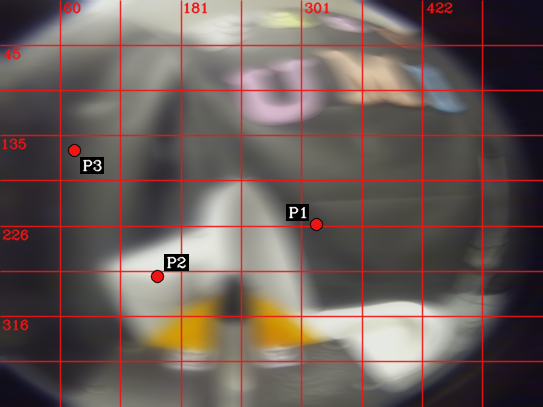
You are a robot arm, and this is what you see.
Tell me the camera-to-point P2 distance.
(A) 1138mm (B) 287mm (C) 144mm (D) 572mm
C
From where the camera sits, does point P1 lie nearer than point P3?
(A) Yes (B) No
B
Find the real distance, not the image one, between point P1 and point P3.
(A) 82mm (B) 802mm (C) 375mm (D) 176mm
B
